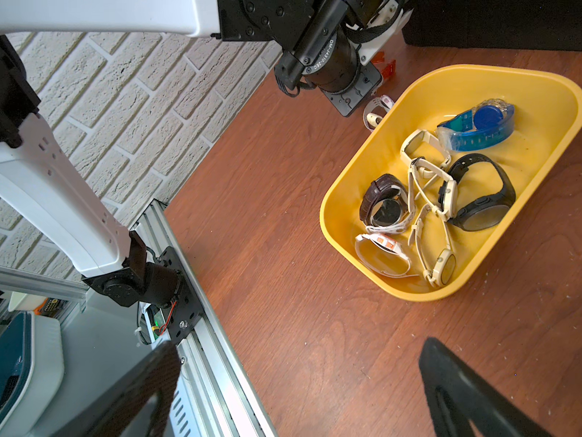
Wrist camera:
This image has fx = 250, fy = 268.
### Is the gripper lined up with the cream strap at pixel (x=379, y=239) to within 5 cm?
no

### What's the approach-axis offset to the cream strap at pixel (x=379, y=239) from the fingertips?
about 17.2 cm

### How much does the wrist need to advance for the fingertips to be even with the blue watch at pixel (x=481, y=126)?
about 22.0 cm

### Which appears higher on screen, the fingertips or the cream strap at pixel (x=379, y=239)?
the cream strap at pixel (x=379, y=239)

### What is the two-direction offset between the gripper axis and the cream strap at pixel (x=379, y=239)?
right: 8.3 cm, down: 5.6 cm

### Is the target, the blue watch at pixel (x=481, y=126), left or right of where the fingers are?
right

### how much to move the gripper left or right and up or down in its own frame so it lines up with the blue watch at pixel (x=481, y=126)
right: 19.3 cm, up: 5.0 cm

